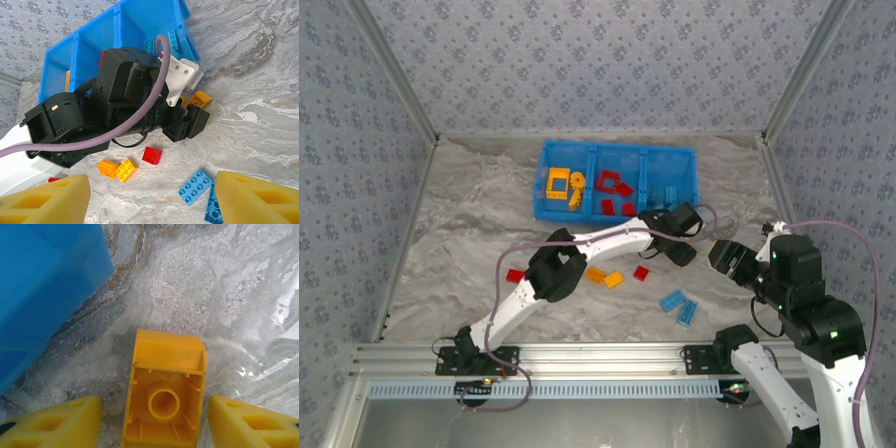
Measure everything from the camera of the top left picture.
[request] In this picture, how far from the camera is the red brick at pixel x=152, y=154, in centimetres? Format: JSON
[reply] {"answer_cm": 39.3}
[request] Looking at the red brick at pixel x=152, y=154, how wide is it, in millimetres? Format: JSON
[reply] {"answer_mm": 38}
